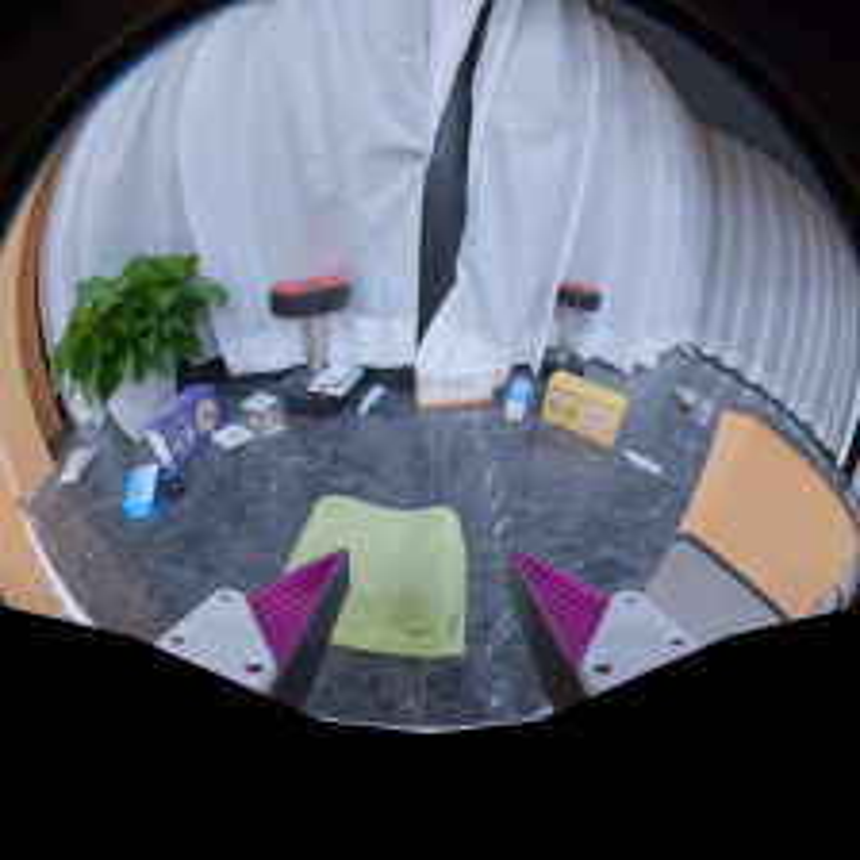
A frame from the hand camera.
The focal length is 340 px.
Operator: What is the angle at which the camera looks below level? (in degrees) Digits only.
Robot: 35
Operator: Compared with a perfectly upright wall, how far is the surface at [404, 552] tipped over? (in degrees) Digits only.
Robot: 87
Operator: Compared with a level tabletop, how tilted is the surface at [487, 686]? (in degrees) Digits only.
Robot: 0
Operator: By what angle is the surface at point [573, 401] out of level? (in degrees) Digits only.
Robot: 82
